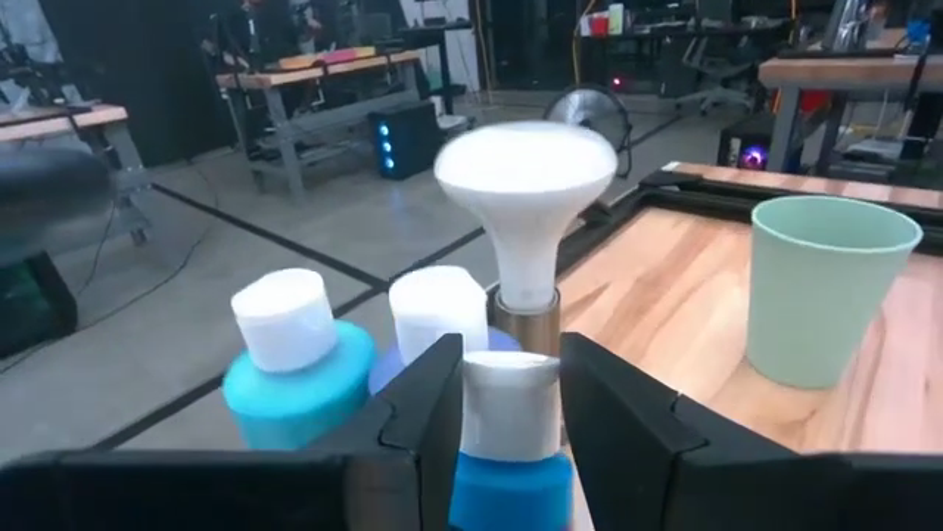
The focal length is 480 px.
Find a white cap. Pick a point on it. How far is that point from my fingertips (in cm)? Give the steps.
Where the fingertips would meet: pixel (518, 353), depth ≈ 11.0 cm
White cap: pixel (280, 304), depth ≈ 13.7 cm
Ahead = object depth - fingertip depth = 13.7 - 11.0 = 2.7 cm
Right of the fingertips ≈ -6.6 cm
Down from the fingertips ≈ -0.9 cm
Total distance = √(ahead² + right² + down²) = √(2.7² + (-6.6)² + (-0.9)²) = 7.2 cm
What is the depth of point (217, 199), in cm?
356.0
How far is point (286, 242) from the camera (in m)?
2.767
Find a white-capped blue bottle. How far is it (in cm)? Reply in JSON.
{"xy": [296, 378], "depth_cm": 14.4}
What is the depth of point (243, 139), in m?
3.441
